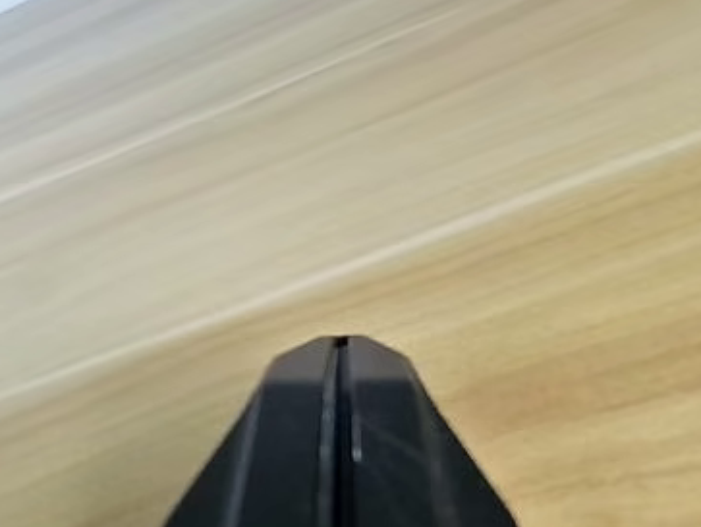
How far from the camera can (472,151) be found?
0.538 feet

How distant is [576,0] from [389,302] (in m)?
0.14

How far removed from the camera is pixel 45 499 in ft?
0.37

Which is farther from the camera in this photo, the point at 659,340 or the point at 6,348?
the point at 6,348

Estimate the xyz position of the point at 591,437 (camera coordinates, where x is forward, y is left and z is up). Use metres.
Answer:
(0.099, -0.039, -0.029)

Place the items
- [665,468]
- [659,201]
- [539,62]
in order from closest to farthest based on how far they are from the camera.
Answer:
[665,468] < [659,201] < [539,62]

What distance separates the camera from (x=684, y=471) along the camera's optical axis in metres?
0.09

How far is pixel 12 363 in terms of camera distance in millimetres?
149

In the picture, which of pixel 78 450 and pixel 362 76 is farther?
pixel 362 76

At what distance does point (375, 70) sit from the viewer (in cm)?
21.5

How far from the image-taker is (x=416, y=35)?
8.90 inches

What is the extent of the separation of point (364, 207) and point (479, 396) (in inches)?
2.58

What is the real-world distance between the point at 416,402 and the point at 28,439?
9.9 centimetres

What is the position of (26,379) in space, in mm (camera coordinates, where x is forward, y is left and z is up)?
(143, 84, -30)

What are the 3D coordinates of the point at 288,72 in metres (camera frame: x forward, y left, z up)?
(0.235, 0.025, 0.075)

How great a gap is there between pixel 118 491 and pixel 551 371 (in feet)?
0.28

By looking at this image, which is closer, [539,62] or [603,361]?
[603,361]

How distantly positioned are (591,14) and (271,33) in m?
0.13

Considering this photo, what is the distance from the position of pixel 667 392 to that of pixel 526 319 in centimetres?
2.7

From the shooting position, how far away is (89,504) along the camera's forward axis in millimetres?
110

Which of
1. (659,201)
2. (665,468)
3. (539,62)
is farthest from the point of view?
(539,62)

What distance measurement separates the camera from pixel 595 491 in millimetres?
93

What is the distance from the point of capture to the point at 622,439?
97mm
